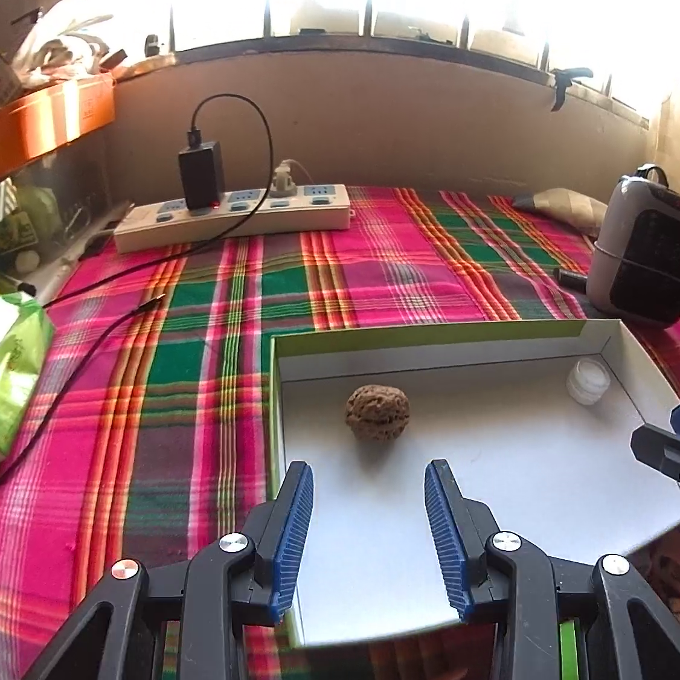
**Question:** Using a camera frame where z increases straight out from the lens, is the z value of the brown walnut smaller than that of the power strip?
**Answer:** yes

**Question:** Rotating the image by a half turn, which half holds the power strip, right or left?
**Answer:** right

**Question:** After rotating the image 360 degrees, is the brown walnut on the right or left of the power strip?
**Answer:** right

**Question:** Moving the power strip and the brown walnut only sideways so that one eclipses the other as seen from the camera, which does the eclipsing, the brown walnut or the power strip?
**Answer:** the brown walnut

